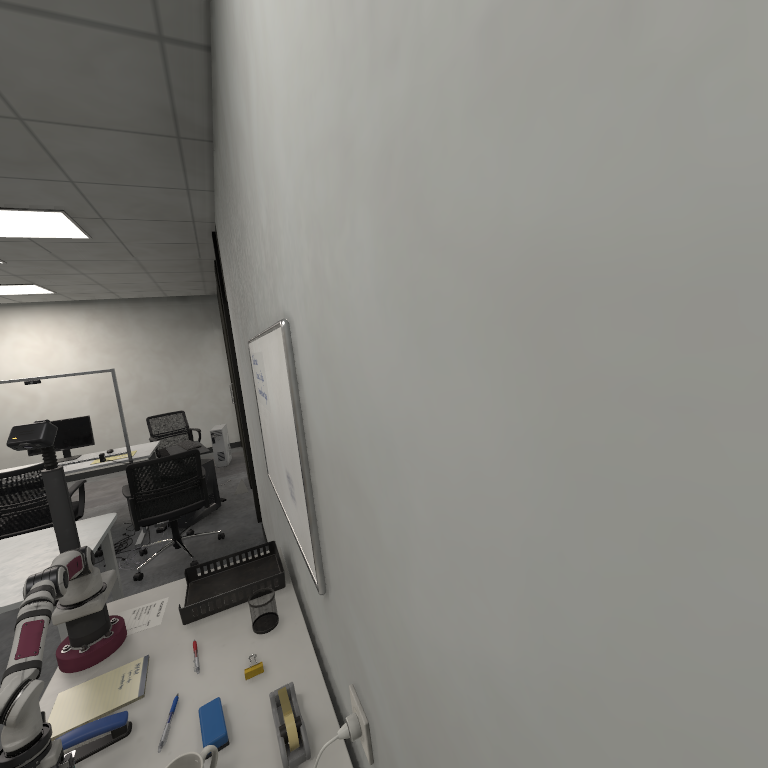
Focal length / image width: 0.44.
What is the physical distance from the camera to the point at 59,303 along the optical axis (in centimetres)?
527.3

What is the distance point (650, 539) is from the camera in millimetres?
141

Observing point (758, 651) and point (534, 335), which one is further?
point (534, 335)

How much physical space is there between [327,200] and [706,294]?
15.59 inches

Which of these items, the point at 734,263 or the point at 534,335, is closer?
the point at 734,263

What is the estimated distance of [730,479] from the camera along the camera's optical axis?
11.5cm

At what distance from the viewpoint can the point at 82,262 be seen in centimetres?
358.4

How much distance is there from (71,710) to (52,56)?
6.710 feet

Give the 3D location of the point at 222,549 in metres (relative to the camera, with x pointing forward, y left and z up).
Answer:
(3.027, 1.367, -1.401)

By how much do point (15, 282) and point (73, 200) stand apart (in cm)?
278.2

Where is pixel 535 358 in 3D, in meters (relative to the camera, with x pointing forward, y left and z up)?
(0.179, -0.076, 0.013)

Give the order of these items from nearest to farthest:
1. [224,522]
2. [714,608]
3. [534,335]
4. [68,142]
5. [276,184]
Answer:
1. [714,608]
2. [534,335]
3. [276,184]
4. [68,142]
5. [224,522]

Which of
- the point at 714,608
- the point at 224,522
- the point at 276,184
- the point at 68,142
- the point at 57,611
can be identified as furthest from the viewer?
the point at 224,522

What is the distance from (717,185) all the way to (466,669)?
13.47 inches

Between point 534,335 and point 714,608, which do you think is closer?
point 714,608

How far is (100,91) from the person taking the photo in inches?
56.32

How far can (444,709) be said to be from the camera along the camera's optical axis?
336 millimetres

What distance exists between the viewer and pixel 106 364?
18.219ft

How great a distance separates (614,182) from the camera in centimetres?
13.3

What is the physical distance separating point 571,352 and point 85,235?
12.598 feet

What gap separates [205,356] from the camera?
20.089 ft

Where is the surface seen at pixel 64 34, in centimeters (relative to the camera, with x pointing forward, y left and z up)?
(117.6, 105.1, 114.9)

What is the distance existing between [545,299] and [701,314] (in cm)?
6.2
